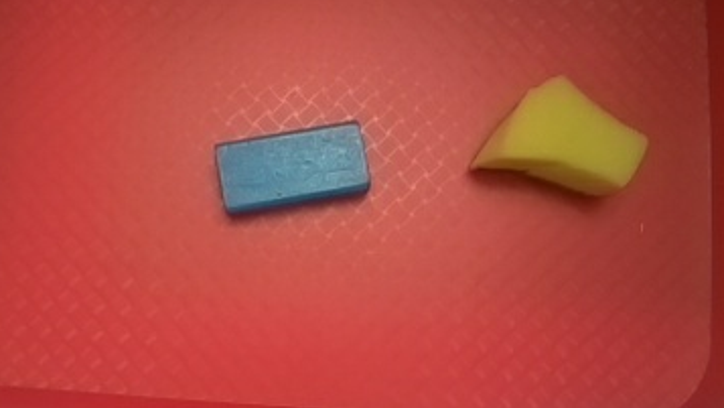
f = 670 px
### What's the physical length of the blue block near <309, 165> in mm?
around 61 millimeters

### Tell me the width of the blue block near <309, 165> in the real world. Answer in mm.
About 30 millimeters across.

### camera to the blue block near <309, 165> distance pls
Answer in mm.
The camera is 280 millimeters from the blue block near <309, 165>.

### How far apart are the blue block near <309, 165> and the yellow sponge near <556, 137> in real space, point to point in mm?
Straight line: 100 millimeters.

